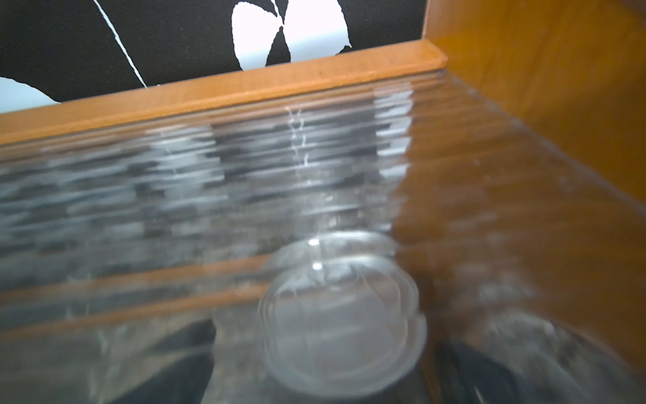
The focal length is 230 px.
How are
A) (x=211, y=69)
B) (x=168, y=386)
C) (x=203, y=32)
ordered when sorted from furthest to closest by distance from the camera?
(x=211, y=69) → (x=203, y=32) → (x=168, y=386)

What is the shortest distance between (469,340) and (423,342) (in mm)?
21

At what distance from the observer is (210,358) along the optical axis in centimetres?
9.7

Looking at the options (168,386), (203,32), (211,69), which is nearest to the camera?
(168,386)

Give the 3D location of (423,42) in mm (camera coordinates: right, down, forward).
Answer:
(118, -175, 258)

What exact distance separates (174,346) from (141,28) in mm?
330

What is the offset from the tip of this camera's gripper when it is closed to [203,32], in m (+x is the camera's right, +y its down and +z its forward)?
(-0.137, -0.242, 0.170)

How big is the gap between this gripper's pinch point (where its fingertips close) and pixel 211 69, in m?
0.32

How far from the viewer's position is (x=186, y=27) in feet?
0.86

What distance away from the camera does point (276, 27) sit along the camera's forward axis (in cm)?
26.1

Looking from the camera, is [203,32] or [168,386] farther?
[203,32]

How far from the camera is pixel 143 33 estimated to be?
26.6 cm

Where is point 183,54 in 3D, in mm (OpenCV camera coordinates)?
(-170, -177, 280)

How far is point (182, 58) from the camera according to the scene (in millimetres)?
283

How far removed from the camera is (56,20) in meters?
0.26

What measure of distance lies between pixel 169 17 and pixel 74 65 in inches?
5.97

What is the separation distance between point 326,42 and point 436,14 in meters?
0.12

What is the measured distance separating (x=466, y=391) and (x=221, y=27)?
353 mm

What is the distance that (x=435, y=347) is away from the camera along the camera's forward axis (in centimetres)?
9.2

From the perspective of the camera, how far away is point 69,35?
0.880 feet

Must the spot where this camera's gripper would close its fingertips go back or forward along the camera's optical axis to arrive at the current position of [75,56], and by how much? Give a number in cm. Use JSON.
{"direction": "forward", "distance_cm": 18.8}

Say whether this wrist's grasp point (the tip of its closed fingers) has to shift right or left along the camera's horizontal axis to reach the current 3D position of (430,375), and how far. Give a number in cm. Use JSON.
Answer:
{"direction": "right", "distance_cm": 4.3}

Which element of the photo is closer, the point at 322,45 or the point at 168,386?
the point at 168,386

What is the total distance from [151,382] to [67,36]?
401 millimetres

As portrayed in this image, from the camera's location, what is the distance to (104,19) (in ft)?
0.85

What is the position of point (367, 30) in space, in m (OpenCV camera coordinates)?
(0.055, -0.190, 0.260)

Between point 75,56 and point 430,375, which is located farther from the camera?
point 75,56
